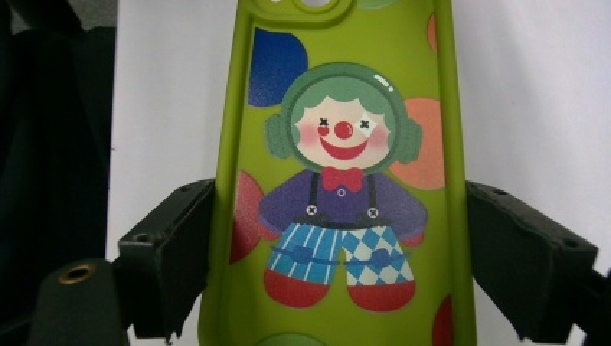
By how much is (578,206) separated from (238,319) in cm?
20.4

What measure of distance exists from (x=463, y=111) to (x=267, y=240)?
0.17m

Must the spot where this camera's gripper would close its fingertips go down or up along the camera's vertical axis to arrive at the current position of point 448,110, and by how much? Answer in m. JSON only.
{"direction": "up", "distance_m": 0.024}

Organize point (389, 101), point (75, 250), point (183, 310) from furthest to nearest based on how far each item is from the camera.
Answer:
point (75, 250), point (389, 101), point (183, 310)

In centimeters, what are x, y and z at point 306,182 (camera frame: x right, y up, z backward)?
(0.0, -0.3, -8.2)

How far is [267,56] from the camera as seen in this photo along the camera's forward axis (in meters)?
0.09

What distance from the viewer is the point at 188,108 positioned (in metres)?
0.20

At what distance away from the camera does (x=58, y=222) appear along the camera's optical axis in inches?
11.02

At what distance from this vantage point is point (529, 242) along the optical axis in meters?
0.06

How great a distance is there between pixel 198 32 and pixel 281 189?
0.18 metres

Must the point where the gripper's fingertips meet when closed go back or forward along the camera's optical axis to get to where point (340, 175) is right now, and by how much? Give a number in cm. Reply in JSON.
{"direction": "back", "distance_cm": 3.0}

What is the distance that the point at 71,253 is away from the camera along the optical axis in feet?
0.92

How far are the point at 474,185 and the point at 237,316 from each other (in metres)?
0.07

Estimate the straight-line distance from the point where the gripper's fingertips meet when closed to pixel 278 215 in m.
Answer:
0.04

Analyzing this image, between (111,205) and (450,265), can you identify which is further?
(111,205)

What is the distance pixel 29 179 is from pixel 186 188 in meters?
0.27

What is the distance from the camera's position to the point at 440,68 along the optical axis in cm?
9.1

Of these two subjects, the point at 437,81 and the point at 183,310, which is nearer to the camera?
the point at 183,310

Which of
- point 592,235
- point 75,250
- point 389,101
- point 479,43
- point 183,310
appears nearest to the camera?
point 183,310

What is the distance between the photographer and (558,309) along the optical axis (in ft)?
0.18

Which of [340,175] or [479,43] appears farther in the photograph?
[479,43]

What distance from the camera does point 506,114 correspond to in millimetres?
197

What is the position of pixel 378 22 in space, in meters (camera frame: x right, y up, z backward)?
(0.022, 0.046, -0.096)

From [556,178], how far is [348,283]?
0.587 ft

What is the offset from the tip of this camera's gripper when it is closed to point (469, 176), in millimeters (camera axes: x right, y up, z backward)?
(89, 4, -73)

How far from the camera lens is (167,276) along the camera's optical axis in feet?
0.20

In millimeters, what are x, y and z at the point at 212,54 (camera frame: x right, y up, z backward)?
(-62, 80, -210)
